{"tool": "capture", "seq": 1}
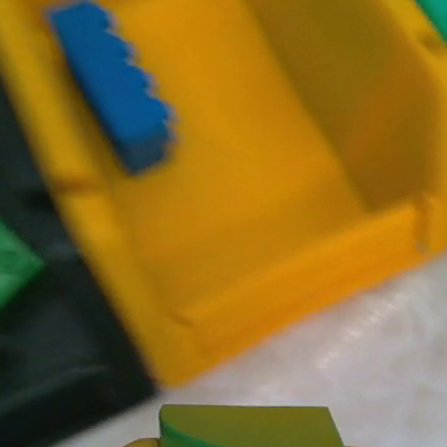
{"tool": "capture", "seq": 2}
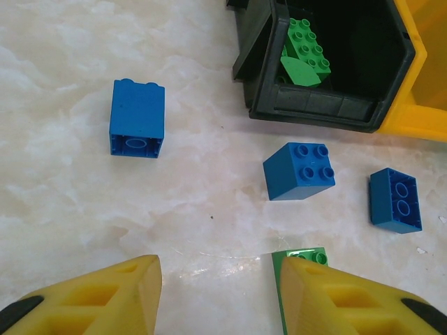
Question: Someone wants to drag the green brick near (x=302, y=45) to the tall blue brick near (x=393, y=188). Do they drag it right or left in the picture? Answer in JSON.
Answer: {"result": "right"}

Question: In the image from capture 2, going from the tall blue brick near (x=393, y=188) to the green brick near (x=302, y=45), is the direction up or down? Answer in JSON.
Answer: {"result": "up"}

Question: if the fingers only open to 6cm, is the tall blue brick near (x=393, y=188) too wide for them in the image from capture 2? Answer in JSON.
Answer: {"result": false}

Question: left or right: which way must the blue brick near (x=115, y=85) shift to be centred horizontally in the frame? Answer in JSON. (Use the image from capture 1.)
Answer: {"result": "right"}

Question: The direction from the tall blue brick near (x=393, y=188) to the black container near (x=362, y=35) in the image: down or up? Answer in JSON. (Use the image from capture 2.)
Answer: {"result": "up"}

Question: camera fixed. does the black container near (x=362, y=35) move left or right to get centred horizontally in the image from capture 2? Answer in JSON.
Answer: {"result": "left"}

